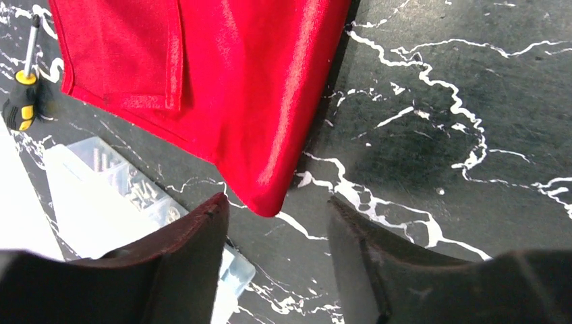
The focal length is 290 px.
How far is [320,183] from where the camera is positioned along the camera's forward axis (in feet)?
0.543

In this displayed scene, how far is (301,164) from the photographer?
0.546ft

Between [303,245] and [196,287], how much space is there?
11.5 centimetres

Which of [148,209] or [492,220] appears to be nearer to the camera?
[492,220]

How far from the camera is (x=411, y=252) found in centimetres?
7.5

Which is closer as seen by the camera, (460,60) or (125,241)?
(460,60)

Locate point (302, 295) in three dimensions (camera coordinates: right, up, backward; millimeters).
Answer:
(16, -98, -219)

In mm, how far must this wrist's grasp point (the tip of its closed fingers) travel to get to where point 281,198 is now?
11

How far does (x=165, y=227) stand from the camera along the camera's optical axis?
98mm

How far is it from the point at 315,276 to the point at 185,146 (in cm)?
13.0

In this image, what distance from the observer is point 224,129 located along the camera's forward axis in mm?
176

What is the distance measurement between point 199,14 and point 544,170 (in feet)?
0.566

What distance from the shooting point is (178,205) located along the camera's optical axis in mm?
246

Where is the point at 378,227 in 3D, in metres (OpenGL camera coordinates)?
(0.033, -0.021, -0.099)

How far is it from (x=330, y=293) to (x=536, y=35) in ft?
0.581

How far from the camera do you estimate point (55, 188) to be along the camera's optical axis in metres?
0.258

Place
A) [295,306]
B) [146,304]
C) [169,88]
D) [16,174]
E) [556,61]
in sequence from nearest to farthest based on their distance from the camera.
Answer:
[146,304]
[556,61]
[169,88]
[295,306]
[16,174]

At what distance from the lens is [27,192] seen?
1.443 feet

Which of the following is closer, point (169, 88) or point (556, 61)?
point (556, 61)

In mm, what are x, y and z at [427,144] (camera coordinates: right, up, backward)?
(64, 9, -128)

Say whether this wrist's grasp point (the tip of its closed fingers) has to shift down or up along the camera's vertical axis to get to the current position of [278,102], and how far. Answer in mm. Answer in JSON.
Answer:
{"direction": "up", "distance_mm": 47}

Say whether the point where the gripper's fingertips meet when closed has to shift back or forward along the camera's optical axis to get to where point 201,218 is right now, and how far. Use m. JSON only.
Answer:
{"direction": "back", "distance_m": 0.043}

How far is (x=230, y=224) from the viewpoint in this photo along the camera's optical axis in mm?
225

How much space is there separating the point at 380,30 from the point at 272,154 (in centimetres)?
7.3

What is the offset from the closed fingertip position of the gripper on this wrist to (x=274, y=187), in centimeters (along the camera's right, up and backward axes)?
(-0.1, 0.6, -0.5)

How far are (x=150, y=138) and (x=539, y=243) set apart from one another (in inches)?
9.63

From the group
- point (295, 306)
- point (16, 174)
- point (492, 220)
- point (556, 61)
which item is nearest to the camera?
point (556, 61)
